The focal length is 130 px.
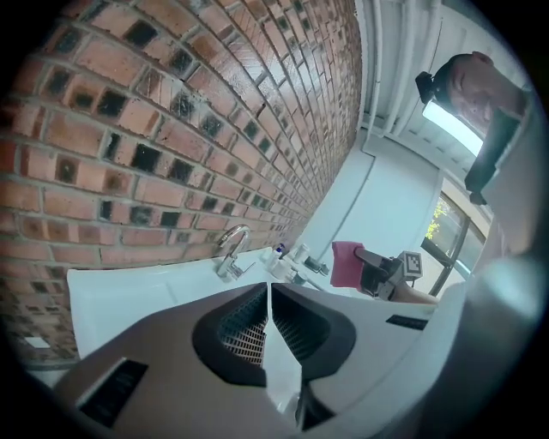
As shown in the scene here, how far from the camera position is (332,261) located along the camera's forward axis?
4.939 ft

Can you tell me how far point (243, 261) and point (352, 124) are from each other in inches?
60.89

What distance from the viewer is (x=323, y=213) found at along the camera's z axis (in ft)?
5.352

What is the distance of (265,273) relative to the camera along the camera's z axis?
0.730 meters

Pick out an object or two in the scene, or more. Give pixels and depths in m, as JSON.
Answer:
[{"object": "faucet", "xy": [232, 255], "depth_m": 0.482}]

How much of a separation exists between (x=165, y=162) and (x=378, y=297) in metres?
0.565

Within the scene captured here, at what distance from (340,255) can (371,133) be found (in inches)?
78.76

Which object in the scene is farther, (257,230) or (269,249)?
(269,249)

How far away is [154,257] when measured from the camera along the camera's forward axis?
0.935ft

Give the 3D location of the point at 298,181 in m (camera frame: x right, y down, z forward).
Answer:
(0.171, -0.210, 0.744)

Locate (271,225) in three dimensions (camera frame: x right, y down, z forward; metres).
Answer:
(0.008, 0.057, 0.794)

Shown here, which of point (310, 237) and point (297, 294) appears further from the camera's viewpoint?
point (310, 237)

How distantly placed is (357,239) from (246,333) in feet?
5.721

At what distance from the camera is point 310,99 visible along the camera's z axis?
0.404m

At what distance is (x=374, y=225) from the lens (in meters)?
1.341

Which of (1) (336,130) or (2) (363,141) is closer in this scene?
(1) (336,130)

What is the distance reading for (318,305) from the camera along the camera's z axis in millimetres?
64

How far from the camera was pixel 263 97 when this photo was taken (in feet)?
0.906
